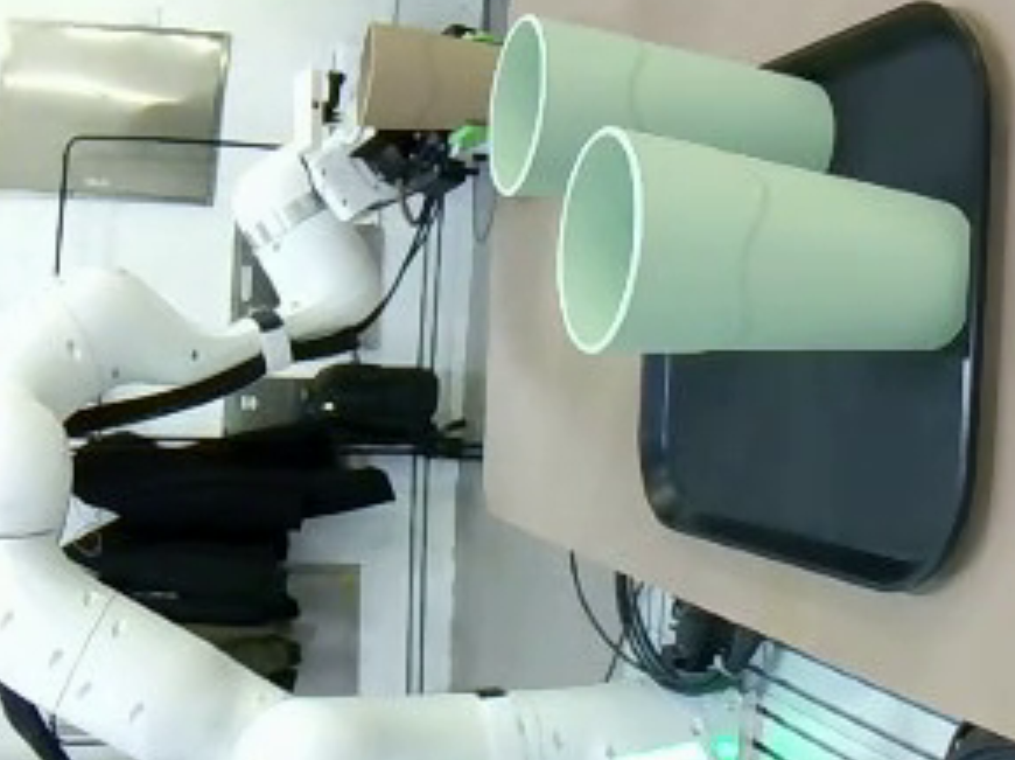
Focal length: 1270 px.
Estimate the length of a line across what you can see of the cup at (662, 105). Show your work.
Real size ≈ 17.0 cm
Edges: (491, 105), (831, 105)
Apparent size = 831 - 491 = 340 px
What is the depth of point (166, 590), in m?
3.810
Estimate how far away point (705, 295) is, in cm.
45.8
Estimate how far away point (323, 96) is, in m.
1.043
